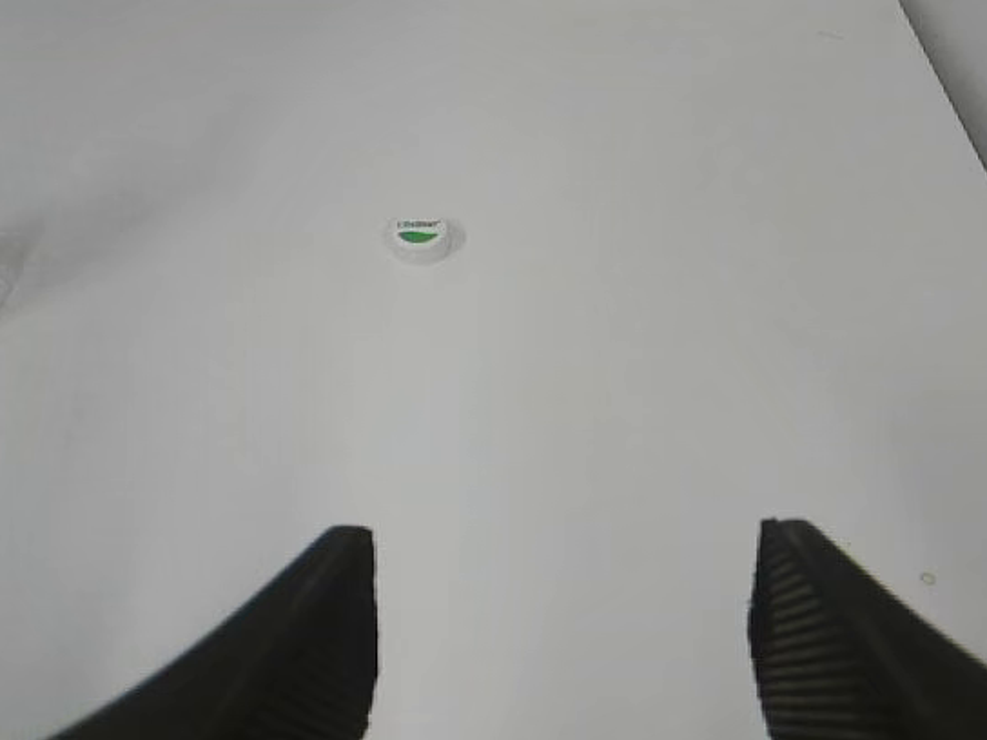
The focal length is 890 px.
Which way is the white cap from the gripper, left or right? left
Given the gripper's current pointing direction, how far ahead of the fingertips is the white cap, in mm? 374
